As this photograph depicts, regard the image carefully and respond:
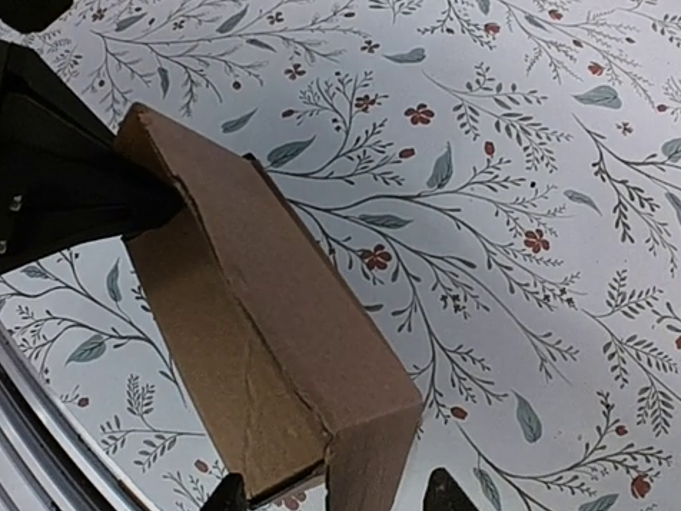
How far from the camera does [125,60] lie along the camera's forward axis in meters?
0.36

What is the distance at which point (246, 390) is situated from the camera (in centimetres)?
13.8

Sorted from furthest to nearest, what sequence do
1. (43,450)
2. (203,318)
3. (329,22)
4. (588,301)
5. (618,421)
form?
(329,22) > (43,450) > (588,301) > (618,421) > (203,318)

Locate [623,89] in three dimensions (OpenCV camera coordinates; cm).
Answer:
(18.8, -10.9, 27.4)

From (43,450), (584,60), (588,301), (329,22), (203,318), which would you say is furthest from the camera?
(329,22)

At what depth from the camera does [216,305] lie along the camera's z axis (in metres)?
0.15

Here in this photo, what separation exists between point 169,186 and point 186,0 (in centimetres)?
30.1

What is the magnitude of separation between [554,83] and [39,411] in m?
0.40

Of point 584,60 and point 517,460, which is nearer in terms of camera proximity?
point 517,460

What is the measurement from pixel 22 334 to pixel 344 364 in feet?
0.90

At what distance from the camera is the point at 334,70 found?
0.31 meters

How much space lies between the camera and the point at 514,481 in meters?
0.21

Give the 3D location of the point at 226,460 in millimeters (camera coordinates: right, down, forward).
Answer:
(-34, 63, 138)

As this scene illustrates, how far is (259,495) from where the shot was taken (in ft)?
0.43

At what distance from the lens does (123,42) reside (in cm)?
36.6

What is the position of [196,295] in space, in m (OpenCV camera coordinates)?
(-0.046, 0.013, 0.152)

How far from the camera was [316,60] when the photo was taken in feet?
1.04

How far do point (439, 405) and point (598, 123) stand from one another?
0.20 metres

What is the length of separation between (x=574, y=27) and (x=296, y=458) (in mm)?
330

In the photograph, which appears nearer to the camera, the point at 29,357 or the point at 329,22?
the point at 29,357

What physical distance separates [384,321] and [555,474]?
119 mm

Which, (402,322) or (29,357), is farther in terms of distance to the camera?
(29,357)

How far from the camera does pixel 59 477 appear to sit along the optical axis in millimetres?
248
